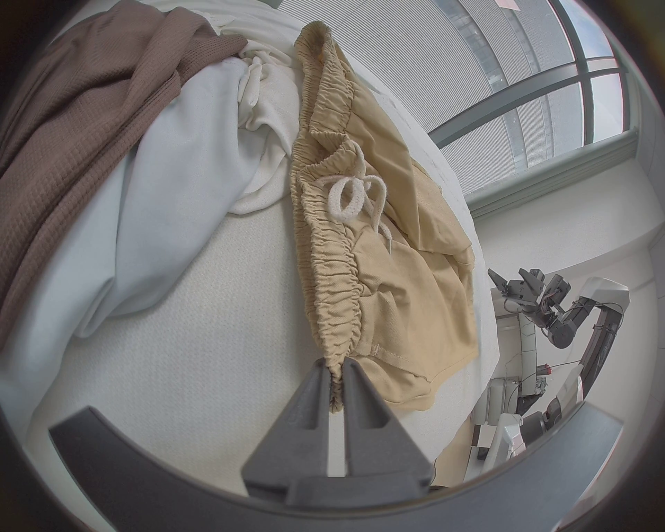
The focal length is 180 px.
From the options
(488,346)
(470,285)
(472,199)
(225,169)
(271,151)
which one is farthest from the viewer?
(472,199)

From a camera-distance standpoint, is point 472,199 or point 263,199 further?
point 472,199

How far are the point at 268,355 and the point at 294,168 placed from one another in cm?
11.8

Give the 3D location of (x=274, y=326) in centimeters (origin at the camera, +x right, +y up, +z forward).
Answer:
(-3.2, -3.4, 9.5)

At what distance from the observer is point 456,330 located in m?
0.260

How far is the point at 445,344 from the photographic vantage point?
0.223 meters

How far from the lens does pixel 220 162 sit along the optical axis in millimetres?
81

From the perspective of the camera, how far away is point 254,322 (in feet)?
0.290

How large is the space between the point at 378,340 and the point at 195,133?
0.530 feet

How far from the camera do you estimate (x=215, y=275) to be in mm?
83

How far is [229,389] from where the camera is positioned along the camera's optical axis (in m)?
0.068

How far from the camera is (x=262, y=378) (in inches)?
3.16

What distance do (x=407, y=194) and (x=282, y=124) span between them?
0.125 meters

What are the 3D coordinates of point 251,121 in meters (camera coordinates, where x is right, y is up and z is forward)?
(-0.053, 0.094, 0.090)

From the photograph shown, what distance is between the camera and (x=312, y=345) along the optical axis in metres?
0.104

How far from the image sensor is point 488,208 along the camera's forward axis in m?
1.446

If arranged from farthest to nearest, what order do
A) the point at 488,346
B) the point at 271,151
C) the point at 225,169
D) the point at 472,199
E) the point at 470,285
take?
the point at 472,199 > the point at 488,346 > the point at 470,285 > the point at 271,151 > the point at 225,169

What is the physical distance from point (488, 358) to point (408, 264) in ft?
2.168

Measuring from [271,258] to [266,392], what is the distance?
76 mm

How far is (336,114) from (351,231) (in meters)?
0.090

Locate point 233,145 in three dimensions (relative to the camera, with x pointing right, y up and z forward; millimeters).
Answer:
(-59, 72, 86)

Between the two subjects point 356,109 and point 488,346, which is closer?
point 356,109

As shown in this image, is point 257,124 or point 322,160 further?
point 322,160
